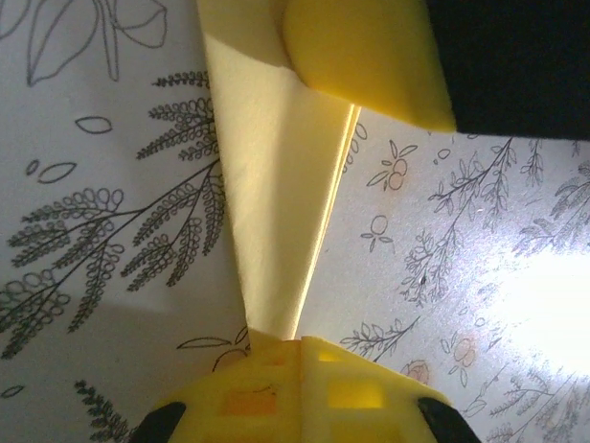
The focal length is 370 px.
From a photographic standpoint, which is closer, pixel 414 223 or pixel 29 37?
pixel 29 37

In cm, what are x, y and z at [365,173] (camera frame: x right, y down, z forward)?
(1.8, -1.3, 9.7)

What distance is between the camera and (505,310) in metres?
0.14

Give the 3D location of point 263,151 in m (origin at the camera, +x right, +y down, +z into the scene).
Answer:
(-0.007, -0.015, 0.080)

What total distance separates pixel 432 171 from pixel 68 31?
0.305 feet

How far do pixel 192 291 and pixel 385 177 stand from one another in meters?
0.06

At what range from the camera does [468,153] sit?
0.12 meters

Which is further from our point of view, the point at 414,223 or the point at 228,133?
the point at 414,223

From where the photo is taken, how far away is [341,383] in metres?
0.07

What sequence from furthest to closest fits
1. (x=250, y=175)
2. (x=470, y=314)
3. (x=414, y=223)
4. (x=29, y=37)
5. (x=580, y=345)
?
(x=580, y=345) > (x=470, y=314) > (x=414, y=223) > (x=250, y=175) > (x=29, y=37)

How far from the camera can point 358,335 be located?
0.10 metres

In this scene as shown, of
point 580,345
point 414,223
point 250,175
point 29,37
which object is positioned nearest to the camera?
point 29,37

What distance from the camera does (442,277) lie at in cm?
11.9

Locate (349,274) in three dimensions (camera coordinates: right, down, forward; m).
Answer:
(0.014, 0.014, 0.099)

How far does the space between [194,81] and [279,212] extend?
0.105 feet

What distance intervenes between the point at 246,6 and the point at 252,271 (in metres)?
0.06

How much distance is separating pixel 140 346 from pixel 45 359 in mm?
16

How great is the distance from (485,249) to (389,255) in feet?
0.15

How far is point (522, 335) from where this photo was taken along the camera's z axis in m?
0.15

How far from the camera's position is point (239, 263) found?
0.08 m

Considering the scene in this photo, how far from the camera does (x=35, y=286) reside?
0.06 meters

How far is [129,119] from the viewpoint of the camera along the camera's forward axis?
6.8 centimetres

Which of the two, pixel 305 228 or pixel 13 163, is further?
pixel 305 228
